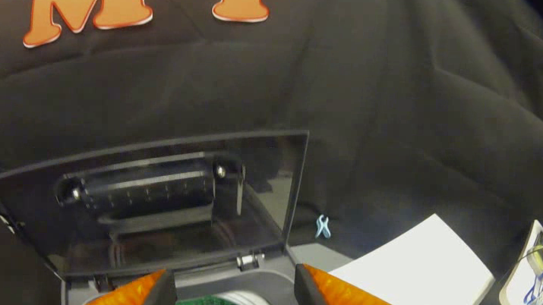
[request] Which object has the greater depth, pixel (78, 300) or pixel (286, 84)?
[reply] Pixel (286, 84)
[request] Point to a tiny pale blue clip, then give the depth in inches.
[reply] (323, 225), 47.6 inches
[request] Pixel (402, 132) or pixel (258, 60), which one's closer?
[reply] Pixel (258, 60)
